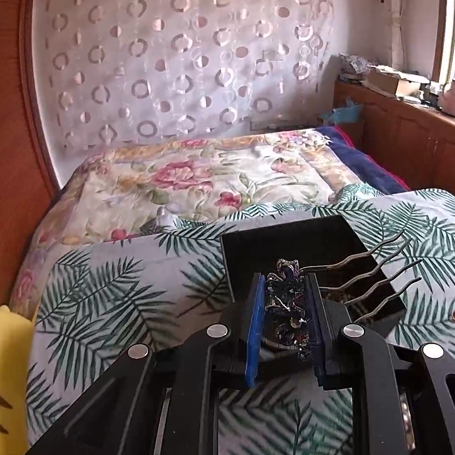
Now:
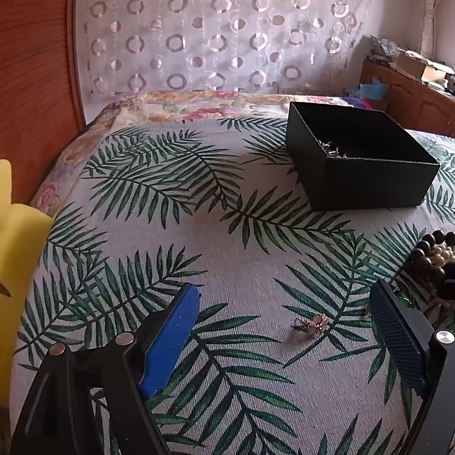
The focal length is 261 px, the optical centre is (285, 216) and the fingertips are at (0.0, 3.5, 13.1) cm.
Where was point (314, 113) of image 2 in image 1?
[252, 237]
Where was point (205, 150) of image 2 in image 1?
[142, 294]
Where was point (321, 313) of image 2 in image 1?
out of view
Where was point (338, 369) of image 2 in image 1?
out of view
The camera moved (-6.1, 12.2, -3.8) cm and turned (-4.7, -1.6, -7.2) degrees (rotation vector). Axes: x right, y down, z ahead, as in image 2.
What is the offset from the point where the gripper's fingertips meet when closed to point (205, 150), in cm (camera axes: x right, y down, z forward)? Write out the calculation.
Same point in image 1: (142, 294)
Lens distortion: too large to triangulate
Depth ≈ 28.9 cm
Right of the camera ≈ -9.3 cm
Down from the camera ≈ -7.8 cm
Offset = (right, down, depth) - fingertips = (-9.3, -7.8, 28.9) - (0.0, 3.5, 13.1) = (-9.3, -11.3, 15.8) cm
If I closed now, would that point be between the fingertips? no
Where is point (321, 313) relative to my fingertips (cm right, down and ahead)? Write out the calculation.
Same point in image 1: out of view, so can't triangulate
Depth ≈ 16.0 cm
Right of the camera ≈ 2.3 cm
Down from the camera ≈ 6.3 cm
Offset = (right, down, depth) - fingertips = (2.3, 6.3, 16.0) - (0.0, 3.5, 13.1) = (2.3, 2.8, 2.9) cm
If I closed now, would that point be between the fingertips? no
